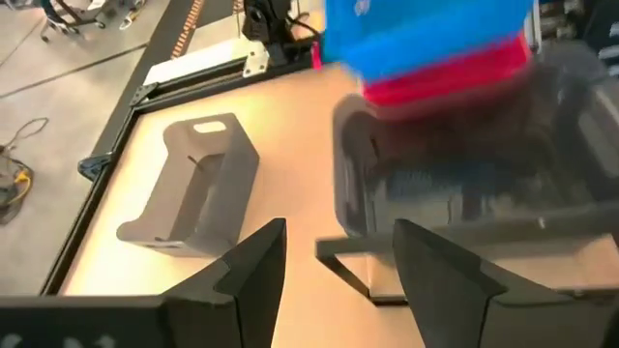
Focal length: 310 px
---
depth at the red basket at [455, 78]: 28 centimetres
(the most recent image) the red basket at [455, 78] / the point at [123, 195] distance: 56 centimetres
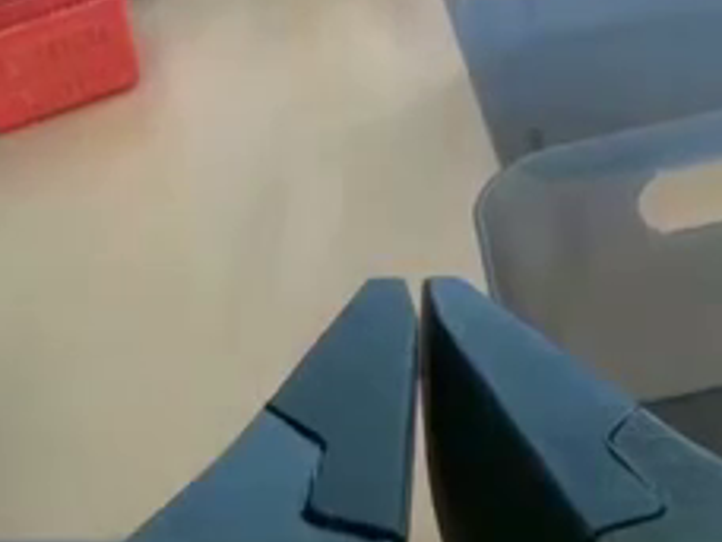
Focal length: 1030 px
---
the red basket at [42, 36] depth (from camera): 55 centimetres
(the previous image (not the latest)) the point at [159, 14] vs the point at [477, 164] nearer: the point at [477, 164]
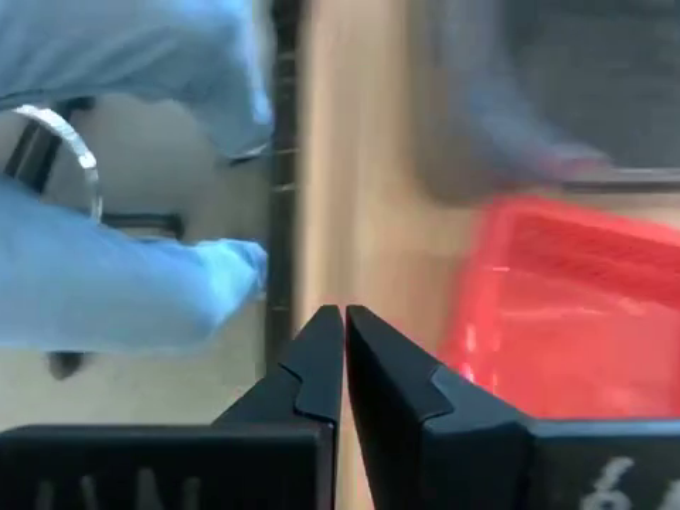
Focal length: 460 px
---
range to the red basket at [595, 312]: 23 centimetres
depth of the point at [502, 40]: 24 centimetres
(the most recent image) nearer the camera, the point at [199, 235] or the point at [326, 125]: the point at [326, 125]
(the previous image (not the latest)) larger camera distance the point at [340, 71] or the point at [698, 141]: the point at [340, 71]
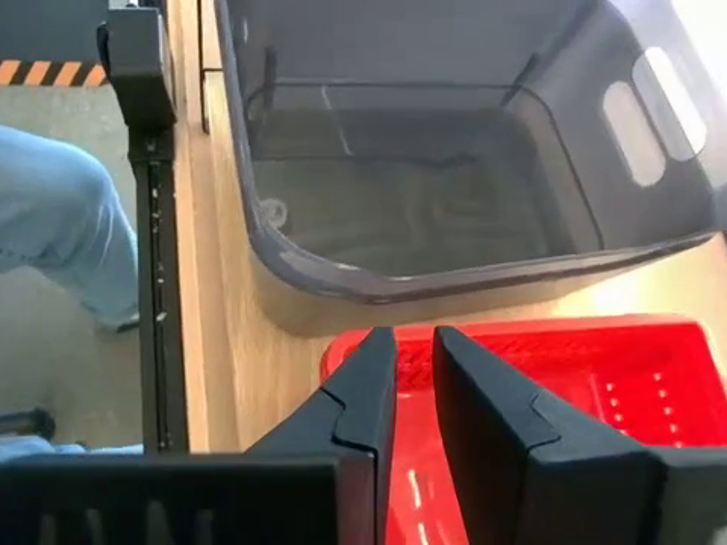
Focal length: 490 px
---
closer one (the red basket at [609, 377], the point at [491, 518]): the point at [491, 518]
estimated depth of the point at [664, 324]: 19 centimetres
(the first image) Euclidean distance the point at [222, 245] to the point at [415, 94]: 29 centimetres
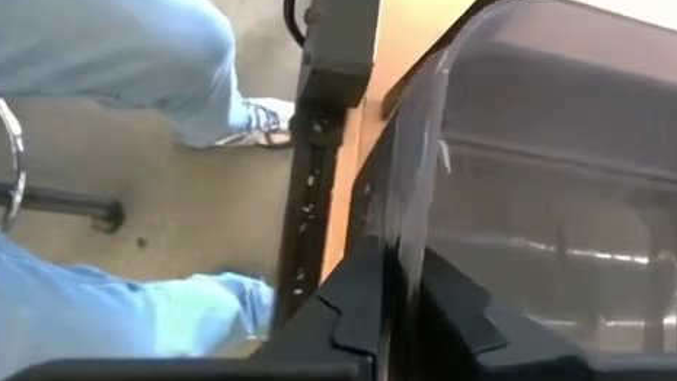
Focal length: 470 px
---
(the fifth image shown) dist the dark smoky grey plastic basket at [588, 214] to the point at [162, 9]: 40 centimetres
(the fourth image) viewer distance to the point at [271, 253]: 15 centimetres
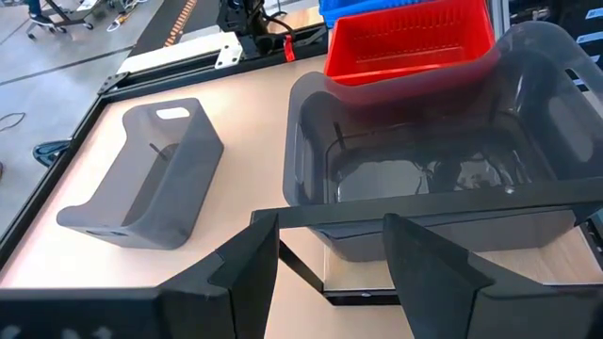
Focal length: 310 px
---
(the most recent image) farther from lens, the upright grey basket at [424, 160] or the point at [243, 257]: the upright grey basket at [424, 160]
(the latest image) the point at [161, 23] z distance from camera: 307 centimetres
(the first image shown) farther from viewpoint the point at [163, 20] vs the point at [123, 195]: the point at [163, 20]
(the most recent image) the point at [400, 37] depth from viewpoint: 36 centimetres
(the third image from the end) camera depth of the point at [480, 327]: 17 centimetres
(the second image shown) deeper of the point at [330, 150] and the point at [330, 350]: the point at [330, 150]
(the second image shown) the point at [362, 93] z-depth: 50 centimetres
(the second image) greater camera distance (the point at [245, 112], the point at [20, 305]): the point at [245, 112]
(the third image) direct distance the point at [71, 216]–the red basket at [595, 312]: 49 centimetres
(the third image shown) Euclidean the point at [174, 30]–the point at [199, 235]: 63 centimetres
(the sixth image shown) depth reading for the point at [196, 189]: 39 centimetres
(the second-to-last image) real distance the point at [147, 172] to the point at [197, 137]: 27 centimetres
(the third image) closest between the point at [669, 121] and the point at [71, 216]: the point at [669, 121]
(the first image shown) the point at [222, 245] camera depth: 40 centimetres
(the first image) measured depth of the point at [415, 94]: 29 centimetres
